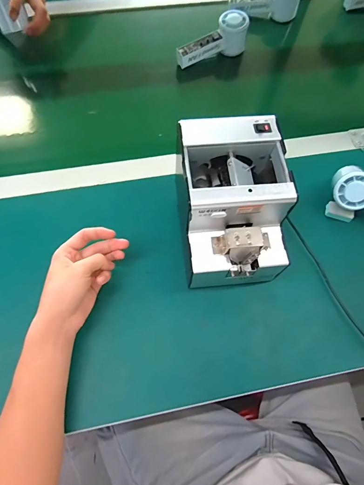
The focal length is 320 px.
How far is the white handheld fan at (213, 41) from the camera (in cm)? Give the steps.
Endpoints: (181, 69), (248, 17)
True size ~ 17.1 cm
Size in pixels = sqrt((248 - 181)**2 + (69 - 17)**2) = 85 px
Distance from the camera = focal length * true size / size in pixels = 320 * 17.1 / 85 = 64.4 cm
